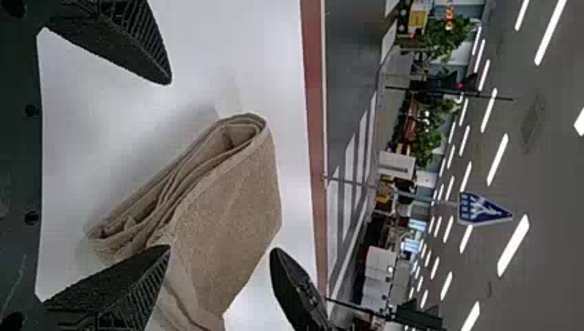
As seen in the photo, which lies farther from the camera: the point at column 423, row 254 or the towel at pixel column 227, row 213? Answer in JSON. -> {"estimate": "point at column 423, row 254"}
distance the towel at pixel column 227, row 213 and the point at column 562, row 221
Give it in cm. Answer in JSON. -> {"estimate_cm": 458.0}
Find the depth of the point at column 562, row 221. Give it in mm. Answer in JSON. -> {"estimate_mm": 3470}
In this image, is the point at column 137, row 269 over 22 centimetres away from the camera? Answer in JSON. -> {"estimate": false}
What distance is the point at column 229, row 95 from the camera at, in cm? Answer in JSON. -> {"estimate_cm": 33.9}
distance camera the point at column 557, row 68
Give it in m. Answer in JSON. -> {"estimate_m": 4.462}
